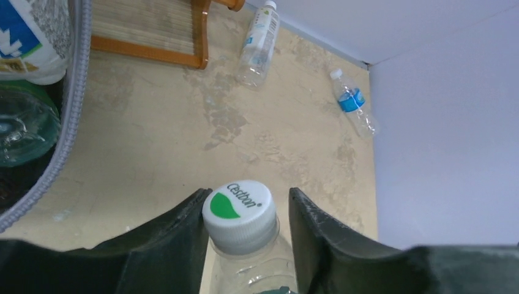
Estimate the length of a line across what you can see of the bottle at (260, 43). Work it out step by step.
Physical span ≈ 6.1 cm
Edges: (245, 40), (273, 47)
Span in pixels = √((273 - 245)² + (47 - 40)²) = 29 px
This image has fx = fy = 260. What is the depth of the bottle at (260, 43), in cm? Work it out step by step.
Distance from the camera = focal length × physical span / span in pixels = 260 × 6.1 / 29 = 54.7 cm
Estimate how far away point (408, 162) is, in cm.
78.6
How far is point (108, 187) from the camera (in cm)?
39.4
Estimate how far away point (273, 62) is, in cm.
63.0
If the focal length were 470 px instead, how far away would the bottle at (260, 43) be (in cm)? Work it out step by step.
Distance from the camera = focal length × physical span / span in pixels = 470 × 6.1 / 29 = 98.9 cm
